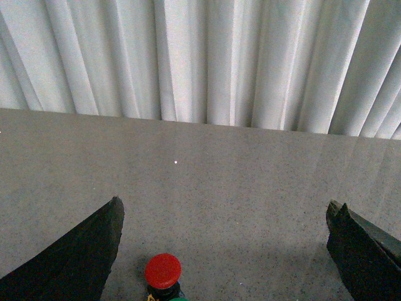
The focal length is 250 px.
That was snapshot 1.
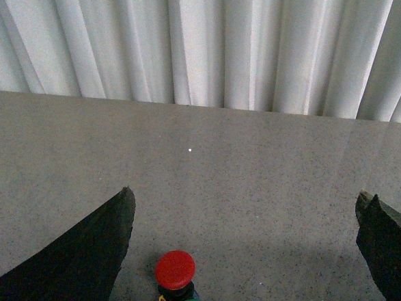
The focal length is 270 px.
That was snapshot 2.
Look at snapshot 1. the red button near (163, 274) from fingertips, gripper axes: 44 millimeters left, 149 millimeters down and 71 millimeters forward.
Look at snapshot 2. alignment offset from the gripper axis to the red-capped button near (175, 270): 46 millimeters left and 148 millimeters down.
